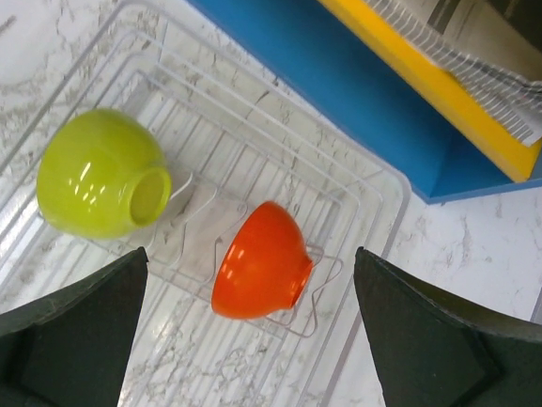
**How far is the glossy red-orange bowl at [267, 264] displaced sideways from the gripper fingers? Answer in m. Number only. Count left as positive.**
-0.013

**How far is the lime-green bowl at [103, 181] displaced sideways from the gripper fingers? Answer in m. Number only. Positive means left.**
0.105

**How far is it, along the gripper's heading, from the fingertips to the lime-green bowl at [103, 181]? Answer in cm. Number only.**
10.5

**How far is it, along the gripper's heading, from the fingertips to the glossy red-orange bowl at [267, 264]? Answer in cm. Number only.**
7.3

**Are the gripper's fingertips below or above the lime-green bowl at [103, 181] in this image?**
below

